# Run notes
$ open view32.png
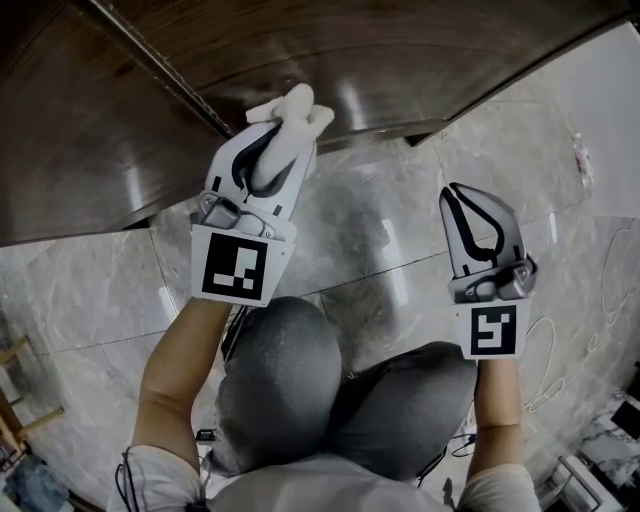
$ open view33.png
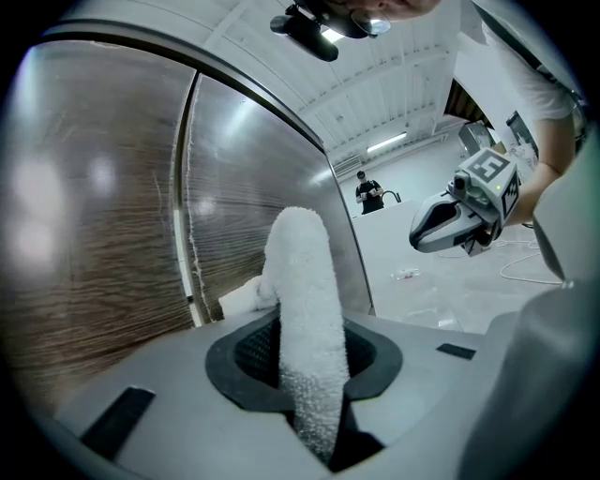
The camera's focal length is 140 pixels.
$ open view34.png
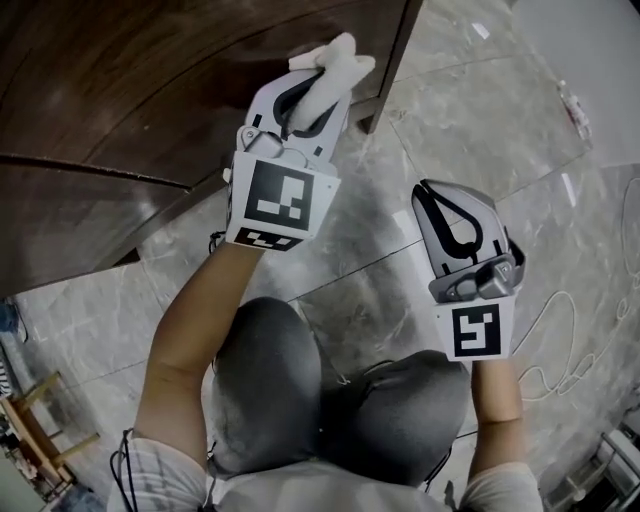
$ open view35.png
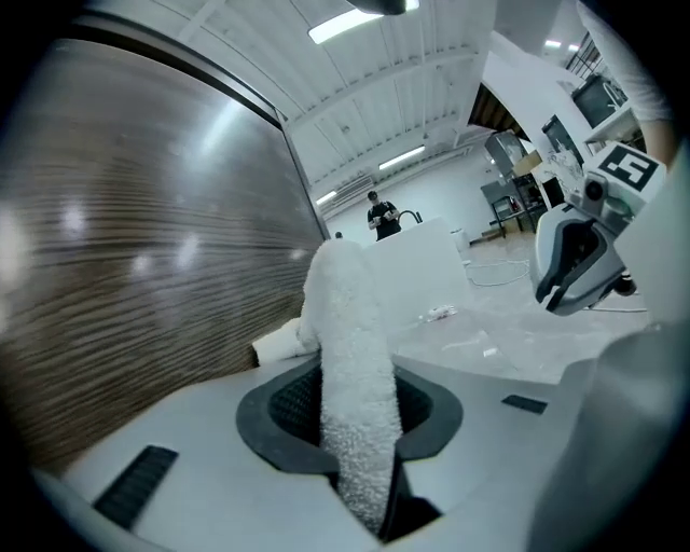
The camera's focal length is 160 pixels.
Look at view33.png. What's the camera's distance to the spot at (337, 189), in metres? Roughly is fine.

0.4 meters

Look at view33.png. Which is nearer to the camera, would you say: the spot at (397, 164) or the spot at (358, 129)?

the spot at (358, 129)

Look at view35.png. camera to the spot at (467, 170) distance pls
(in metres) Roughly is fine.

3.6 meters

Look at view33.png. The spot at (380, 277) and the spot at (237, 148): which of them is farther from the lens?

the spot at (380, 277)

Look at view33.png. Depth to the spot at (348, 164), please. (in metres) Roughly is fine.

4.4 meters

